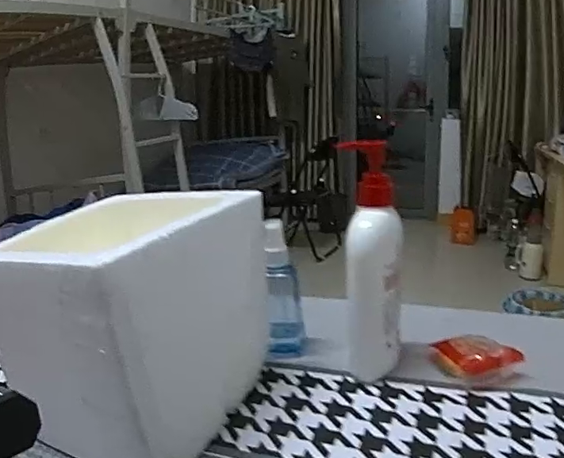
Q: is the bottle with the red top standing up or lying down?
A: it's standing upright.
Q: Give the depth of the white foam box near (132, 324) relative to the camera. A rough figure will do.
A: From where the picture was taken, the white foam box near (132, 324) is about 26 centimetres away.
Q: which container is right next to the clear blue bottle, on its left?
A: the white foam box
Q: Let me check the distance from the snack packet near (477, 356) to the white foam box near (132, 324). A rough figure will do.
A: Measured point to point, the snack packet near (477, 356) and the white foam box near (132, 324) are 28 centimetres apart.
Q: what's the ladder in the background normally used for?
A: climbing up to the top bunk
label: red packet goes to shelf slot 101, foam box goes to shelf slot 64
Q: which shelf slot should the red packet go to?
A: the red packet should go to shelf slot 101.
